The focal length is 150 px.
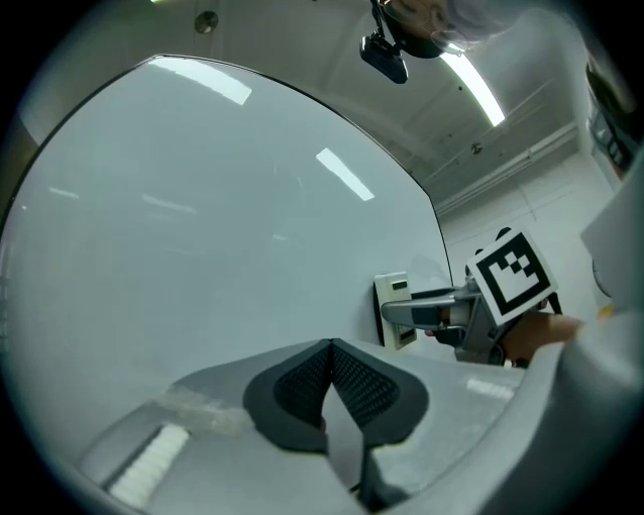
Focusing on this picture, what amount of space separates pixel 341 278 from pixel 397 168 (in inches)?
22.58

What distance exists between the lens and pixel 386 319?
7.45 inches

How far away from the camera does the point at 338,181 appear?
11.24 inches

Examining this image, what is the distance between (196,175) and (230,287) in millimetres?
144

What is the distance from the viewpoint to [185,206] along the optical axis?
130 millimetres

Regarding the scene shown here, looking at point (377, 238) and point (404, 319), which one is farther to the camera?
point (377, 238)

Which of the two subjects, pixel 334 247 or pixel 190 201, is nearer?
pixel 190 201

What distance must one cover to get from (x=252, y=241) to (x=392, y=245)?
0.294m

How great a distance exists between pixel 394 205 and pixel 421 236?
6.55 inches

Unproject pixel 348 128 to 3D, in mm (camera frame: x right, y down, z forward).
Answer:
(84, -407, 393)

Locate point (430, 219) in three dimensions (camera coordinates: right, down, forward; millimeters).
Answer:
(492, -173, 596)

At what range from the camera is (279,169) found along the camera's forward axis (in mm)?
213

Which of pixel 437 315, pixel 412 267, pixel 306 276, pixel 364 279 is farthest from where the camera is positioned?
pixel 412 267

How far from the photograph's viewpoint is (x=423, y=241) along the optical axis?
1.522 ft

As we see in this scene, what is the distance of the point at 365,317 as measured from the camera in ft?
0.764

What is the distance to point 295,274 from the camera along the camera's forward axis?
7.37 inches

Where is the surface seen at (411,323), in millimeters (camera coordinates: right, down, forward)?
(105, 78, 156)

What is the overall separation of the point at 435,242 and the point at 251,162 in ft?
2.260

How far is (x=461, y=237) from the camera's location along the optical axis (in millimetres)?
2051

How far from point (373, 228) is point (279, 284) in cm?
23.0

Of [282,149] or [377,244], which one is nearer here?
[282,149]

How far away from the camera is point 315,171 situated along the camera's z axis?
25.7 cm

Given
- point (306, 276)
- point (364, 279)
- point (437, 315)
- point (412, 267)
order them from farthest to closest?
point (412, 267)
point (364, 279)
point (306, 276)
point (437, 315)
